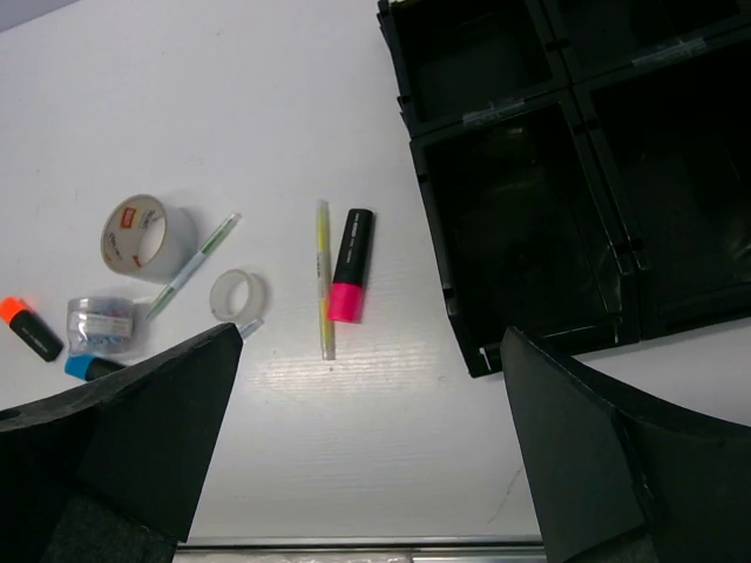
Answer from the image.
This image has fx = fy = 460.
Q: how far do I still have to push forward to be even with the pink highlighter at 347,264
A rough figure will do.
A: 19 centimeters
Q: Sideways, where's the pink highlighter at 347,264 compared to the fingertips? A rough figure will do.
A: 3 centimeters to the left
